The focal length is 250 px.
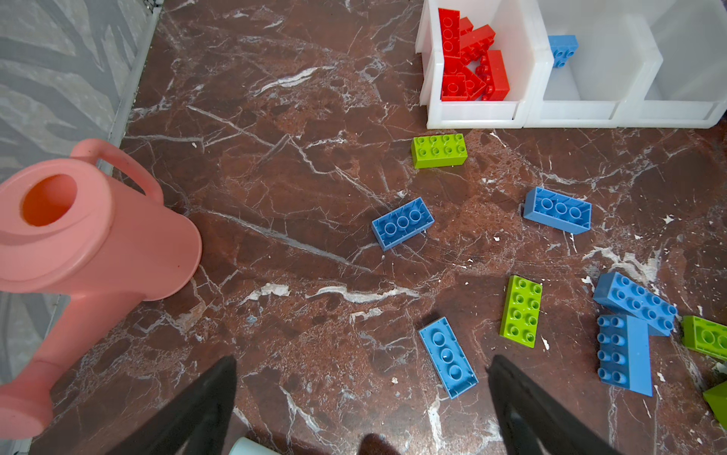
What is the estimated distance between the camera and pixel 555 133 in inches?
13.69

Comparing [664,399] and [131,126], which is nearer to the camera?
[664,399]

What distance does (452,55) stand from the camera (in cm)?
32.4

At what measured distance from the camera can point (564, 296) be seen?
0.287 metres

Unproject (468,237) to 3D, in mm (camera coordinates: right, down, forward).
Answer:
(128, 12, 306)

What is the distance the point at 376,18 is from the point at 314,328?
441 mm

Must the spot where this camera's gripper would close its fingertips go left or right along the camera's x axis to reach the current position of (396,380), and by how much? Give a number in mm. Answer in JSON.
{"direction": "right", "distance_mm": 36}

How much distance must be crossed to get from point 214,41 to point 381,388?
504 millimetres

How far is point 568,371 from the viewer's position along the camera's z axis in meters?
0.266

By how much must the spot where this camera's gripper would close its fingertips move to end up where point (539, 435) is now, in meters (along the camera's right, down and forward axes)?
(0.049, 0.002, -0.026)

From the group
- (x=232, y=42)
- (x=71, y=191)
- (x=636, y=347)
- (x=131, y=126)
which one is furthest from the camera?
(x=232, y=42)

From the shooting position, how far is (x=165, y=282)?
26.1 centimetres

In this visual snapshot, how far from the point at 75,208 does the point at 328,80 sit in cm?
30.8

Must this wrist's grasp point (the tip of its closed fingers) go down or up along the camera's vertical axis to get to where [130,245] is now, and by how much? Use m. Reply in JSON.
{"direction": "up", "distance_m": 0.036}

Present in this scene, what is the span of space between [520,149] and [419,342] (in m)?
0.268

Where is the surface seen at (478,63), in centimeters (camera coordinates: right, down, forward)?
(17.0, -22.3, 37.2)

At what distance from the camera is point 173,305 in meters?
0.281

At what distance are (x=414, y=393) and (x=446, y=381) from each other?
0.111 ft

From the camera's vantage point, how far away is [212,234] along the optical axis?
30.4 centimetres

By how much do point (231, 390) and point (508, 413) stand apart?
95 mm

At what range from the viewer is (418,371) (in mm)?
264

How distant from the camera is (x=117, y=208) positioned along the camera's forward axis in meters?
0.195

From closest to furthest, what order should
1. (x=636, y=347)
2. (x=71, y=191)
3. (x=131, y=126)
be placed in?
(x=71, y=191), (x=636, y=347), (x=131, y=126)

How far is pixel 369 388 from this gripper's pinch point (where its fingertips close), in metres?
0.195

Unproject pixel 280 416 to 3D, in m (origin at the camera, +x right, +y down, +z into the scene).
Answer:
(-0.081, 0.176, 0.252)

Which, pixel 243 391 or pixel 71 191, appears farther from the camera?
pixel 243 391

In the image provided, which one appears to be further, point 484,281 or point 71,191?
point 484,281
